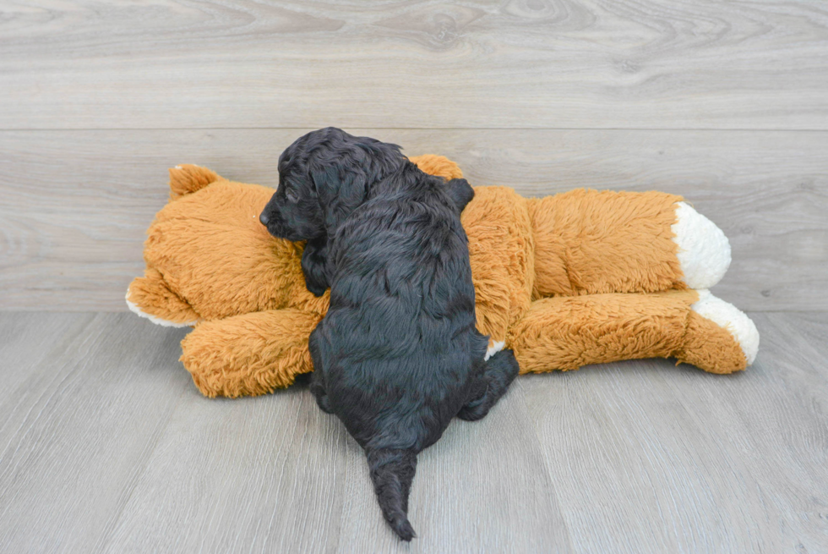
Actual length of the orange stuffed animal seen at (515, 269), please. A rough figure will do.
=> Judging from the image, the orange stuffed animal seen at (515, 269) is about 47 cm long.
